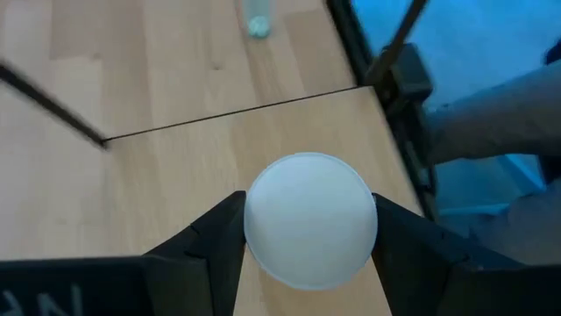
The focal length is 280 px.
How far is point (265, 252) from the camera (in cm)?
9.4
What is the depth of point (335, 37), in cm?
29.2
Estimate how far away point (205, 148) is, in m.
0.199
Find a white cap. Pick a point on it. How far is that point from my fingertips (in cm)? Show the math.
Where the fingertips would meet: at (309, 210), depth ≈ 11.0 cm
White cap: at (310, 219), depth ≈ 9.4 cm
Forward = object depth − fingertip depth = 9.4 − 11.0 = -1.6 cm
Right of the fingertips ≈ -0.1 cm
Down from the fingertips ≈ 0.0 cm
Distance = √(forward² + right² + down²) = √((-1.6)² + (-0.1)² + 0.0²) = 1.6 cm
